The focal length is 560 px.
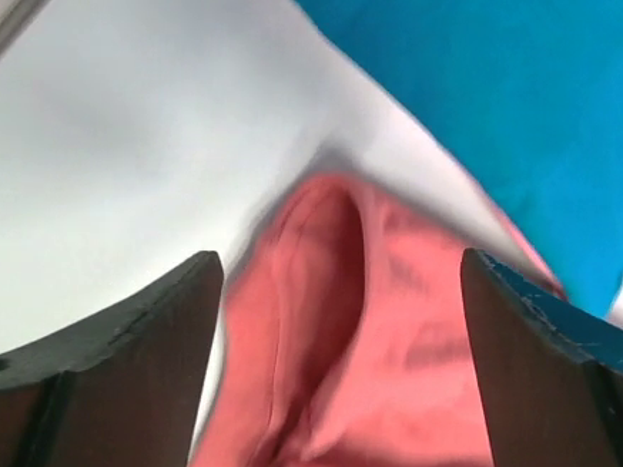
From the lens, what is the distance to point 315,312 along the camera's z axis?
21.0cm

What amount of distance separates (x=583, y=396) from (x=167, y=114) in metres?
0.131

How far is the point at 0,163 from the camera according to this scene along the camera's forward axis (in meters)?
0.150

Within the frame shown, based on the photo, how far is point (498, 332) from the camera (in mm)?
117

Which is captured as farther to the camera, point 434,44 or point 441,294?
point 441,294

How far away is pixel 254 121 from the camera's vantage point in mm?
174

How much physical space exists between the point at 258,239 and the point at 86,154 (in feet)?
0.200

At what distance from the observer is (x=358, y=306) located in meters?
0.216

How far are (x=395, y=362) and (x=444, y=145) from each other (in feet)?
0.292

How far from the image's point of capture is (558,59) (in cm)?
16.1

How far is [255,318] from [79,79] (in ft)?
0.316

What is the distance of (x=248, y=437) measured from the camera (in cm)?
22.0

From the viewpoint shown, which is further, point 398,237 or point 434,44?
point 398,237

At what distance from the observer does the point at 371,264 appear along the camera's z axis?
18.9 centimetres

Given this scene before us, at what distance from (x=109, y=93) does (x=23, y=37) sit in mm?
24

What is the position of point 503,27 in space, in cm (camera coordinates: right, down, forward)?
(5.4, -5.8, 15.1)

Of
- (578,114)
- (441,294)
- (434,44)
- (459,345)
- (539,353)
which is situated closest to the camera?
(539,353)

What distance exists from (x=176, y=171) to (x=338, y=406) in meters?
0.105

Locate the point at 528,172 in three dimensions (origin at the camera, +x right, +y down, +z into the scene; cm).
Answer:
(6.9, -2.0, 17.4)

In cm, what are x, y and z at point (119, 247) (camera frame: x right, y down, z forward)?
(-5.8, 0.4, 17.3)

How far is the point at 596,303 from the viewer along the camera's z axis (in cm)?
24.8

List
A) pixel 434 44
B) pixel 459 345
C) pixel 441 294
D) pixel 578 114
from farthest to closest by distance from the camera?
1. pixel 459 345
2. pixel 441 294
3. pixel 578 114
4. pixel 434 44

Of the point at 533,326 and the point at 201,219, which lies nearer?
the point at 533,326
